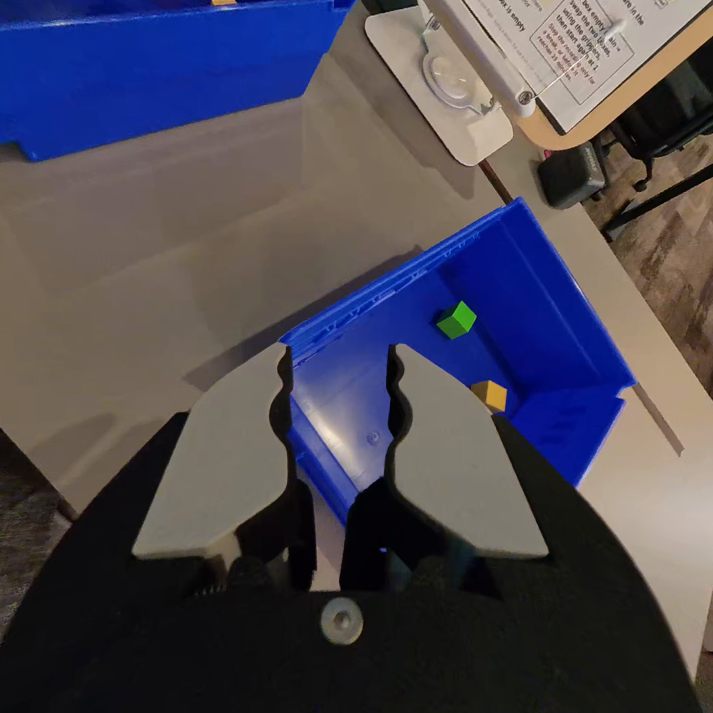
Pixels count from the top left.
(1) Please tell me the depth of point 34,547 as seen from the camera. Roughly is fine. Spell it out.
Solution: eleven inches
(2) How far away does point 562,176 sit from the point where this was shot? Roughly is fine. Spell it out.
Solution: twenty-two inches
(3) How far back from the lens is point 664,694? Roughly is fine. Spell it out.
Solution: two inches
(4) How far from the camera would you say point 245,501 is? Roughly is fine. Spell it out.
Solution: three inches
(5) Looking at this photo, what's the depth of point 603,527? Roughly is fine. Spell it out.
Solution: three inches
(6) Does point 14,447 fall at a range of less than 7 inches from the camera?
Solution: no
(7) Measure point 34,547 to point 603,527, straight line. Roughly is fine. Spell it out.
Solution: sixteen inches
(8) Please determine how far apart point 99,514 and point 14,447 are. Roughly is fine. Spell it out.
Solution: fifteen inches
